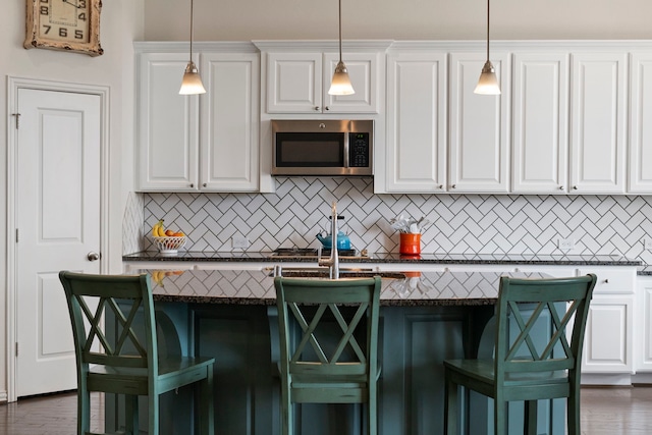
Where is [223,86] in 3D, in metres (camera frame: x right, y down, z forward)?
(-0.77, -0.98, 5.21)

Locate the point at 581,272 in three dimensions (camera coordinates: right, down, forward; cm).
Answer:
(181, 39, 493)

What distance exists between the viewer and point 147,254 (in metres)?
5.21

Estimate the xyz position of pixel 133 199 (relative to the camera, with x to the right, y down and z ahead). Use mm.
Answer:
(-1460, -139, 5289)

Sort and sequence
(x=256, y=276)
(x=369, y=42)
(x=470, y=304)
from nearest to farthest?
(x=470, y=304)
(x=256, y=276)
(x=369, y=42)

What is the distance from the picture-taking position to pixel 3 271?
4.47 metres

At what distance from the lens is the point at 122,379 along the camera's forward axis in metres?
2.71

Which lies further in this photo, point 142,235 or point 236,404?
point 142,235

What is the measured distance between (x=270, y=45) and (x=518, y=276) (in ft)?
9.17

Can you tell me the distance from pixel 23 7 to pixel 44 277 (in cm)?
176

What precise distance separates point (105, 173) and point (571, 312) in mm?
3426

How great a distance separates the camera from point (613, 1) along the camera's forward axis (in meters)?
5.48

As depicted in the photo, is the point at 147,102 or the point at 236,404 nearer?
the point at 236,404

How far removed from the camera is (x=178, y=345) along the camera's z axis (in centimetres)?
304

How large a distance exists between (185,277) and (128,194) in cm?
197

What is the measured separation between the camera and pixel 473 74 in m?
5.13

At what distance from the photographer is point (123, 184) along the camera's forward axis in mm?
5051

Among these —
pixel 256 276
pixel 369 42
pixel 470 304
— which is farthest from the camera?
pixel 369 42

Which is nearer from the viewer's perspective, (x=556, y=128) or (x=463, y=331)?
(x=463, y=331)

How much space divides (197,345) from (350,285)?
978 mm

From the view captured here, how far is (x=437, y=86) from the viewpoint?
16.9 feet

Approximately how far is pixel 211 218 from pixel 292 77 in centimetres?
132

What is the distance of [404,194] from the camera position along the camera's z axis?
540 centimetres
